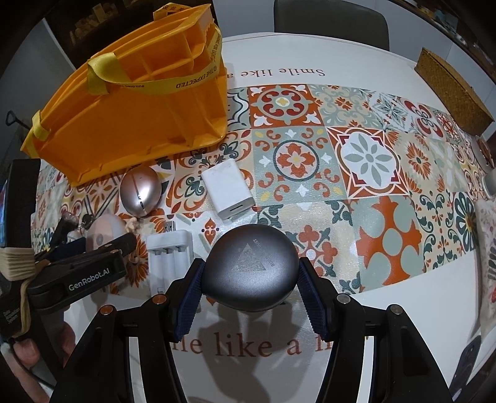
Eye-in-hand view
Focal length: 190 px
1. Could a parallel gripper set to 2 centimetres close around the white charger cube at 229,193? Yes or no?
no
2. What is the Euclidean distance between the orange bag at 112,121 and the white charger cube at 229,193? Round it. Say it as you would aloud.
fifteen centimetres
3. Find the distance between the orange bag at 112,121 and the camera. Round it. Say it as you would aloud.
fourteen centimetres
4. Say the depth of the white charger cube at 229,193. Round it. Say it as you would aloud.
seventeen centimetres
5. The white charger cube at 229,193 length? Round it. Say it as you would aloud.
five centimetres
